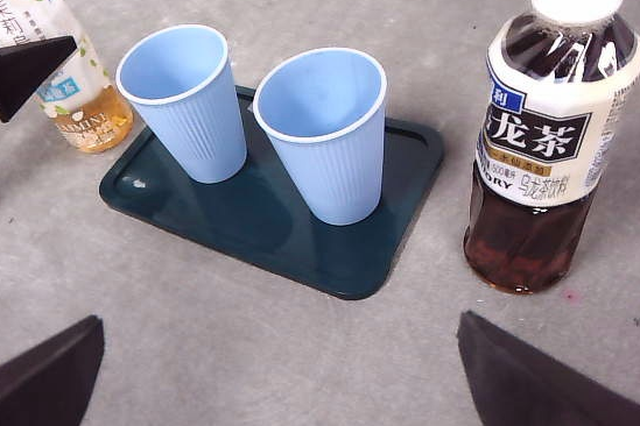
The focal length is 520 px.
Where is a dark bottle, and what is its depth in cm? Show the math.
Position in the image: (565, 61)
Edge pixels: (491, 91), (613, 135)
Span in the image = sqrt((613 - 491)**2 + (135 - 91)**2) = 130 px
Real span ~ 5.3 cm
Distance from the camera = focal length * real span / span in the image = 520 * 5.3 / 130 = 21.2 cm
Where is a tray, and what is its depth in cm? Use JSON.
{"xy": [252, 217], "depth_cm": 41.9}
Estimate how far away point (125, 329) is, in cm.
38.9
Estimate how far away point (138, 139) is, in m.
0.503
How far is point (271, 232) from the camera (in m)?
0.406
